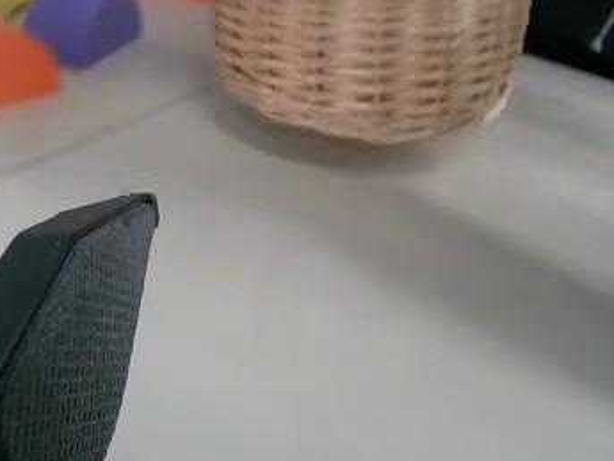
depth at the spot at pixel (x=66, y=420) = 3 in
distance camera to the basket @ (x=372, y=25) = 14 in
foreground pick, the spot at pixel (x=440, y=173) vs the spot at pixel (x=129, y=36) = The spot at pixel (x=440, y=173)
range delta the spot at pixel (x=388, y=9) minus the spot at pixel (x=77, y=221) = 10 in
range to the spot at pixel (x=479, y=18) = 14 in
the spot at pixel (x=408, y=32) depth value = 14 in
